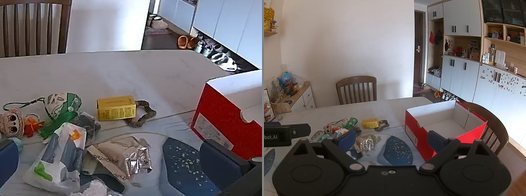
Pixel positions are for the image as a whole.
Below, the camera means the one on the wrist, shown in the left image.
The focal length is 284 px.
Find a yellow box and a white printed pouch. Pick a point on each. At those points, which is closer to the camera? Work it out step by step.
Yellow box: at (116, 108), depth ≈ 52.4 cm
White printed pouch: at (57, 158), depth ≈ 38.1 cm
Compare the depths: 38.1 < 52.4
Answer: white printed pouch
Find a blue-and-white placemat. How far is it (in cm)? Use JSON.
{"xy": [182, 162], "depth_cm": 46.1}
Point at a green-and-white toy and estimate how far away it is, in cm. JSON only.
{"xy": [63, 101], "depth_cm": 51.6}
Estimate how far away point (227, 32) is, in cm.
233.2
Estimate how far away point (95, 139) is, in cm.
48.8
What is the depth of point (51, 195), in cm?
37.1
